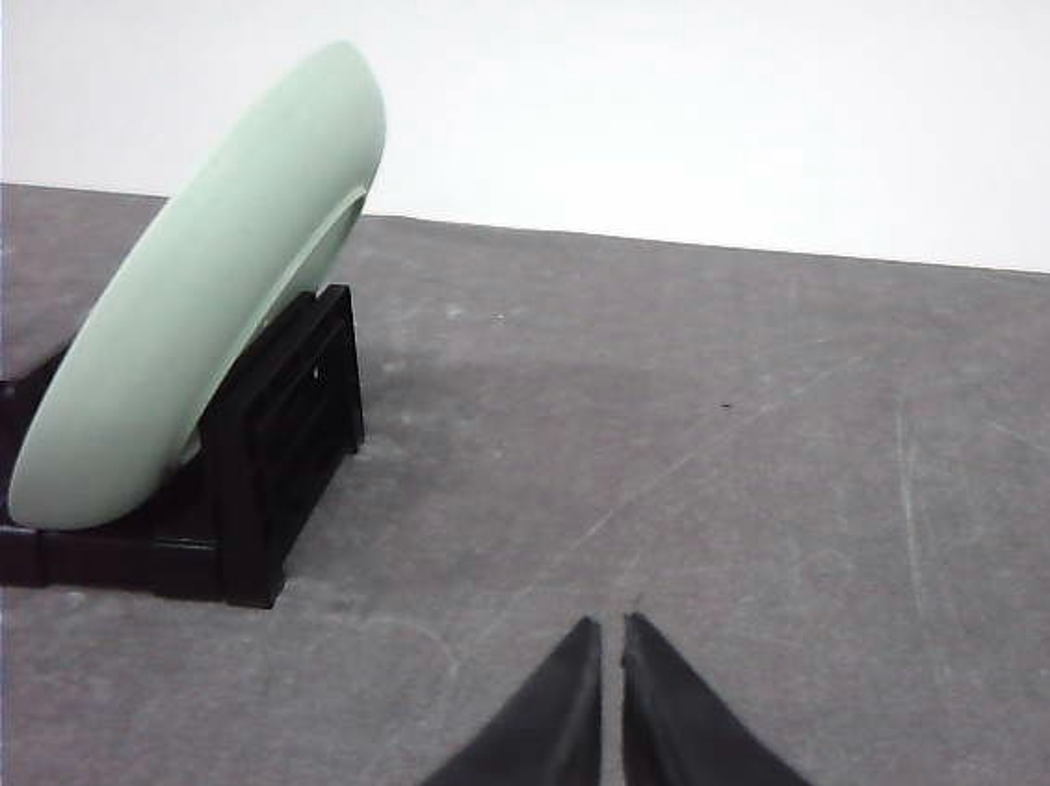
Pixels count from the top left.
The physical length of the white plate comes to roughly 6.8 in.
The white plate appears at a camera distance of 8.9 in.
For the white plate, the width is 1.6 in.
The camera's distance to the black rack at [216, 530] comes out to 11.2 in.
